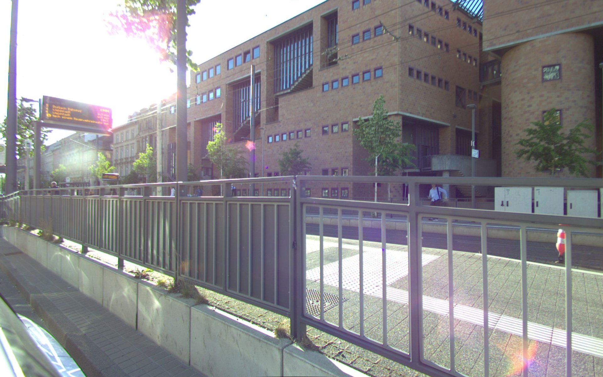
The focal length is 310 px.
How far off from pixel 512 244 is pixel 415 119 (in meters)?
22.9

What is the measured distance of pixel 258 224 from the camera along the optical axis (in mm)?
14467

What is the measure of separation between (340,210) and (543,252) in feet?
32.8

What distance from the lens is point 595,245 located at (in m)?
8.16

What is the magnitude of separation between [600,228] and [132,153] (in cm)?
7135

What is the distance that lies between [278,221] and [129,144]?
62.7 m

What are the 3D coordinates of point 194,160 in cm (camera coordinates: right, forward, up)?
(-1632, 4990, 426)

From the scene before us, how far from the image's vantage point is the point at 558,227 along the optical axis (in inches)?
404

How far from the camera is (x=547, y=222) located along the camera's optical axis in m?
11.0

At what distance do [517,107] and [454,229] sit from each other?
20349mm

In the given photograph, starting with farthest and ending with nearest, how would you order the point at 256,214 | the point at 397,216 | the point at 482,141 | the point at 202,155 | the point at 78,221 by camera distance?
the point at 202,155, the point at 482,141, the point at 256,214, the point at 397,216, the point at 78,221

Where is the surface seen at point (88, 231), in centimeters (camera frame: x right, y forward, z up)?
(-301, 453, -61)

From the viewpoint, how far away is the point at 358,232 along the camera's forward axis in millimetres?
11082

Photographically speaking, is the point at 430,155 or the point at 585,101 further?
the point at 430,155

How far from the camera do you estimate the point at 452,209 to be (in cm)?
1329

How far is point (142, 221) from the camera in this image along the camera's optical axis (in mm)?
3417

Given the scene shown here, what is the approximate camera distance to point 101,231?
4141 mm

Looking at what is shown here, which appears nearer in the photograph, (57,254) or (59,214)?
(57,254)

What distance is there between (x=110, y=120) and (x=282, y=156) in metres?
22.1

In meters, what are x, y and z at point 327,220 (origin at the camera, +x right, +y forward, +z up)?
(1.35, 13.77, -1.40)

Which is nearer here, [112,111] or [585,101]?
[112,111]

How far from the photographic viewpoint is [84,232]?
15.2 ft

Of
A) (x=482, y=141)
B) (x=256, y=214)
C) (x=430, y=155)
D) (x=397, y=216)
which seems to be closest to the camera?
(x=397, y=216)
